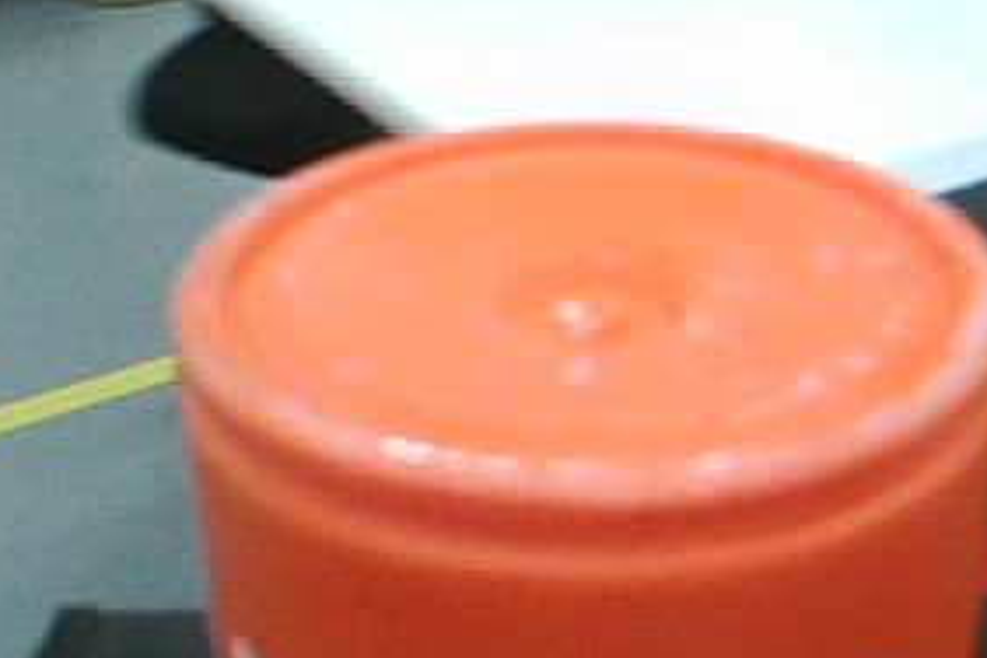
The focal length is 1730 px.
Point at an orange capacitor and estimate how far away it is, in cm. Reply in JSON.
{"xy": [593, 621], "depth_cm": 7.8}
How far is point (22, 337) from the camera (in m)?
2.250
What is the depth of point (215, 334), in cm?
8.8
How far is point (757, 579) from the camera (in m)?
0.078
